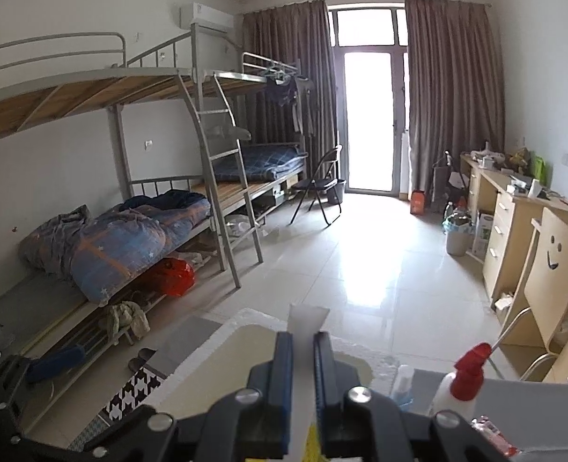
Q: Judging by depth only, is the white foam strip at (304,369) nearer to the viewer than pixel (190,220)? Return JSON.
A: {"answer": true}
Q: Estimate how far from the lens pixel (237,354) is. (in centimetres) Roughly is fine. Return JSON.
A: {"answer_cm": 27}
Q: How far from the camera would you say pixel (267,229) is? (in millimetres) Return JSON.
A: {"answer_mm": 2859}
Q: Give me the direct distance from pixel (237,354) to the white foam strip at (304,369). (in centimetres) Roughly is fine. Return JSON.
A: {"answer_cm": 19}
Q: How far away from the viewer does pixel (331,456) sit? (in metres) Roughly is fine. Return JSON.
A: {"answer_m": 0.06}
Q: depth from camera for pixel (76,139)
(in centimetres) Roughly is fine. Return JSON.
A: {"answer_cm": 175}
